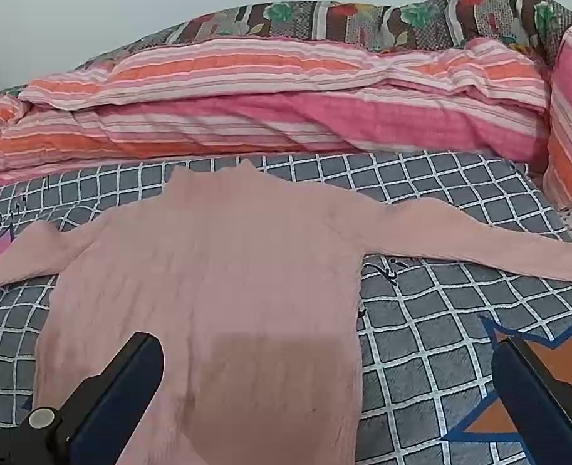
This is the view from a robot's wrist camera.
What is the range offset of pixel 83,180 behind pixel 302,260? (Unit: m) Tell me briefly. In this image, pixel 83,180 is behind pixel 302,260 by roughly 0.198 meters.
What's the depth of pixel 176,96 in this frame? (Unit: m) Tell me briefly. Pixel 176,96 sits 0.637 meters from the camera.
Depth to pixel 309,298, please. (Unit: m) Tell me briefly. Pixel 309,298 is at a depth of 0.370 meters.
